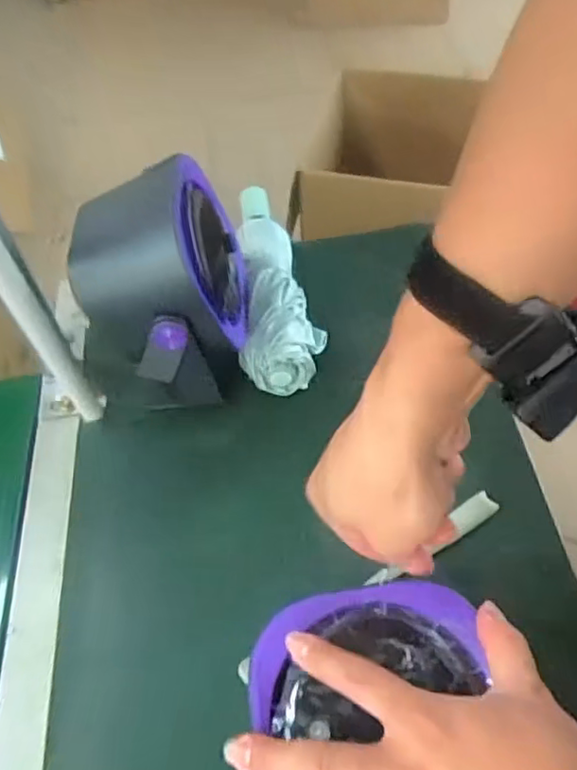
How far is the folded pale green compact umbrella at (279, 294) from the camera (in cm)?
61.9
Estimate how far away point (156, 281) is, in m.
0.463
